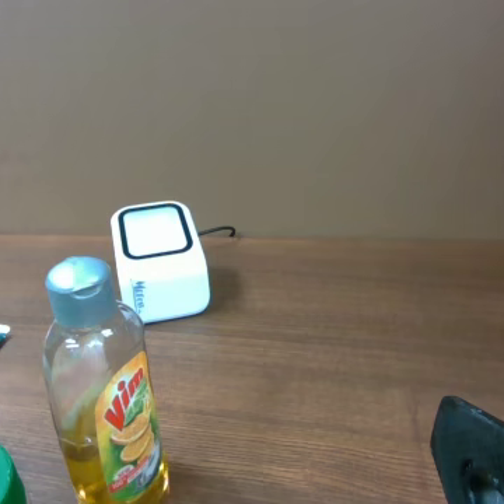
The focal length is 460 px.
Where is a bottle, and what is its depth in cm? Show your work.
Position in the image: (95, 350)
Endpoints: (48, 392), (149, 374)
Span in pixels = √((149 − 48)² + (392 − 374)²) = 103 px
True span ≈ 5.3 cm
Distance from the camera = focal length × true span ÷ span in pixels = 460 × 5.3 ÷ 103 = 23.7 cm
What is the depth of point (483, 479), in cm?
7.9
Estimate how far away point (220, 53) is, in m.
0.542
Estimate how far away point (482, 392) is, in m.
0.346
